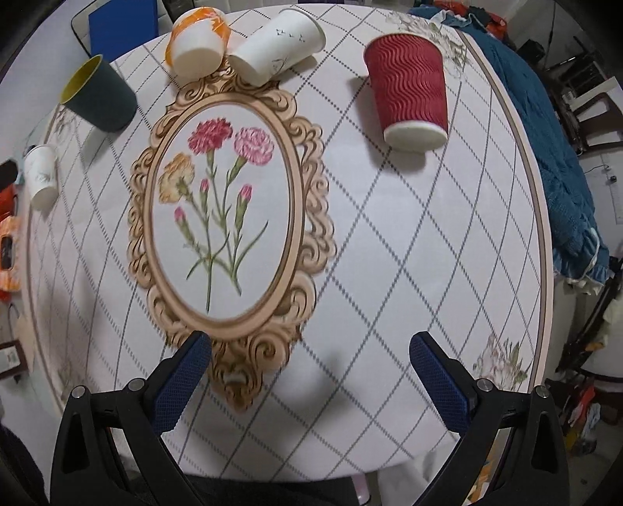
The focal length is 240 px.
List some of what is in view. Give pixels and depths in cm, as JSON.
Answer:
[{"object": "red ribbed cup", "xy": [409, 97], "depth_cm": 15.1}]

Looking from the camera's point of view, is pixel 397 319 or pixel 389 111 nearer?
pixel 389 111

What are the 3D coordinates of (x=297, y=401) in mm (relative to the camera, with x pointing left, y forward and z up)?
(11, 207, -133)

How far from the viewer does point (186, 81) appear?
203 mm

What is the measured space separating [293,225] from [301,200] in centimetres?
2.4

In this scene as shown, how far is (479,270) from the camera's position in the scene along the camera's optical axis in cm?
21.4

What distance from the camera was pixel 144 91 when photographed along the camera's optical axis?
20.1cm

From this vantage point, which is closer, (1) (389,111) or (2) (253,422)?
(1) (389,111)

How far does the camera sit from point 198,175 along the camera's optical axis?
205 mm

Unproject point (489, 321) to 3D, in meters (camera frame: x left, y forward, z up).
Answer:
(-0.208, 0.214, -0.066)

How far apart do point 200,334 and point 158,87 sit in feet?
1.04

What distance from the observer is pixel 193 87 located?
0.670ft

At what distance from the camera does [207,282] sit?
0.672 feet

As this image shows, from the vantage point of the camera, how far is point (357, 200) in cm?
21.0

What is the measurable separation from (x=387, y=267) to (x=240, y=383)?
177mm

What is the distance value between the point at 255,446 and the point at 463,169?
1.265 feet

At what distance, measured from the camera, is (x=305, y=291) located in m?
0.21

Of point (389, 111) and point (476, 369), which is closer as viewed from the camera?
point (389, 111)
